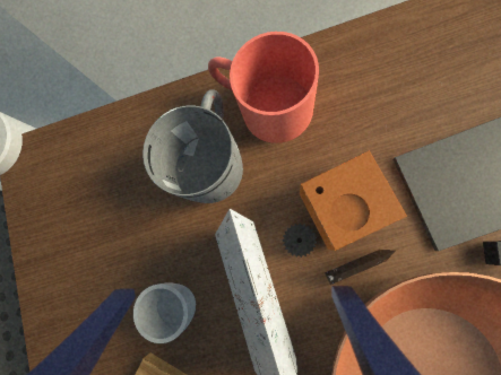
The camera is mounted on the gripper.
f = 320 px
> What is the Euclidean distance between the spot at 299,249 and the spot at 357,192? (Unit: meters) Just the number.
0.088
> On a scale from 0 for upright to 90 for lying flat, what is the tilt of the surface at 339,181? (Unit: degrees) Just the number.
90
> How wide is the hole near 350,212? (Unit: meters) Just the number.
0.035
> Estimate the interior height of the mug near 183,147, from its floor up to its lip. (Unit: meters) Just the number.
0.076
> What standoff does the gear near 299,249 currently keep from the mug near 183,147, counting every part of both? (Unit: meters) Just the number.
0.074
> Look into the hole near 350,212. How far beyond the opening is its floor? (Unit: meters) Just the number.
0.005
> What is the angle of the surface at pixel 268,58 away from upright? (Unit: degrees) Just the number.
0
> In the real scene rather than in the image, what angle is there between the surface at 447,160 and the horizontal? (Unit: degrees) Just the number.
0
